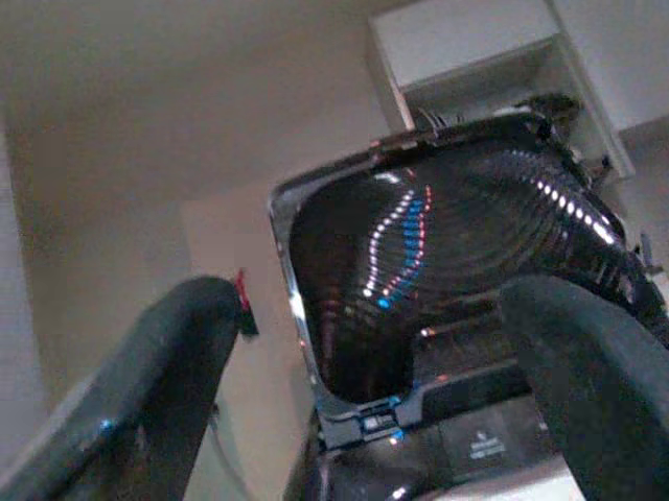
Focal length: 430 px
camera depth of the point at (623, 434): 0.06 m
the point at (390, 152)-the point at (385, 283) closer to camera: The point at (385, 283)
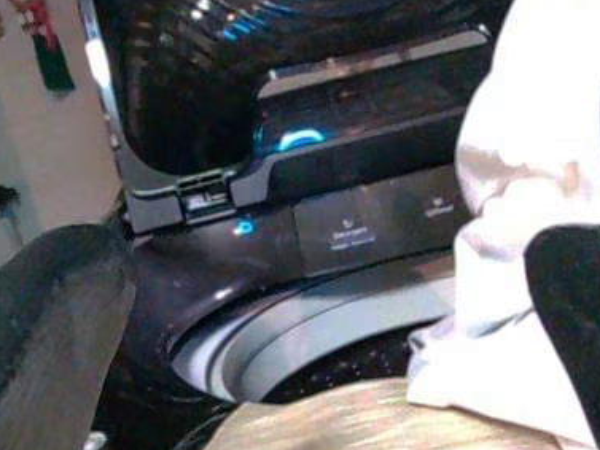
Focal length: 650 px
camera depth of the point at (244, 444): 0.28 m
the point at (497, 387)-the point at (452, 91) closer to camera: The point at (497, 387)
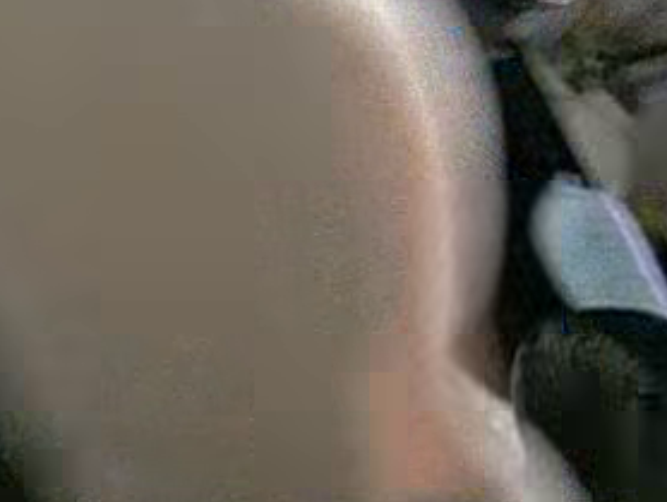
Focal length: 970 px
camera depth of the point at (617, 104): 0.96 m
